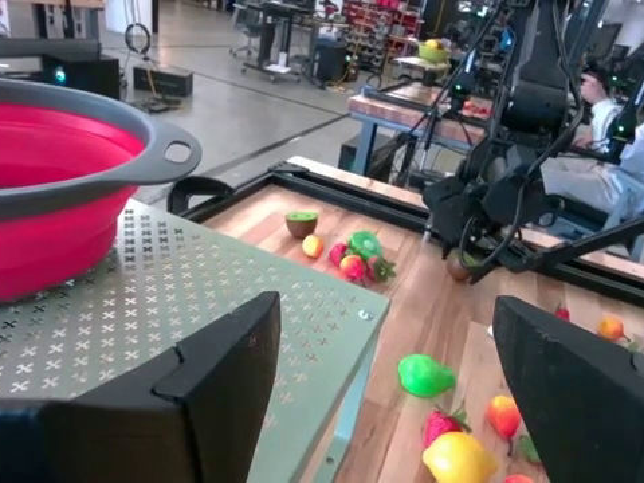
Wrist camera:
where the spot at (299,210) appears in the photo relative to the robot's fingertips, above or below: Above.
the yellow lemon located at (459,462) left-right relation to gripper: Right.
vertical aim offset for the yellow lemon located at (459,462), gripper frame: Down by 218 mm.
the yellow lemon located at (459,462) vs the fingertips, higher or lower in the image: Lower.
